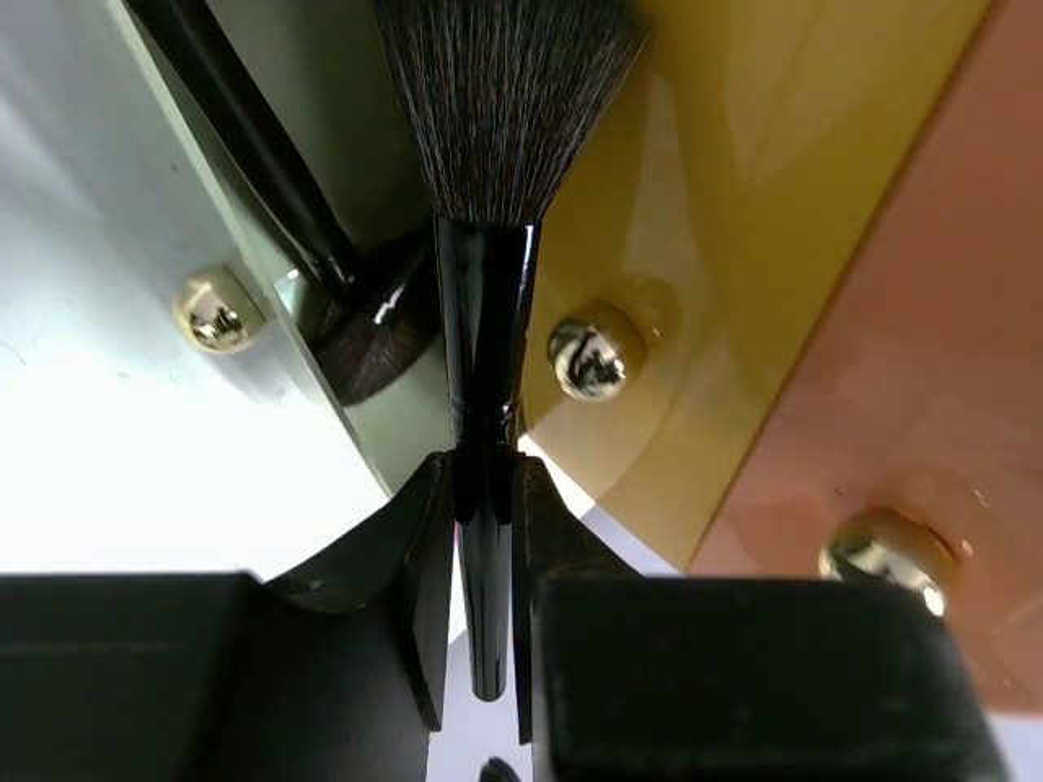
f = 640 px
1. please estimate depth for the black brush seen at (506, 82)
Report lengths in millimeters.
~87 millimeters.
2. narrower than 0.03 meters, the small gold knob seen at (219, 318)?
Yes.
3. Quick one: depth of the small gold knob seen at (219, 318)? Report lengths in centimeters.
~16.2 centimeters.
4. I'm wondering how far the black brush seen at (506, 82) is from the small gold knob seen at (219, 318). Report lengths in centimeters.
~10.8 centimeters.
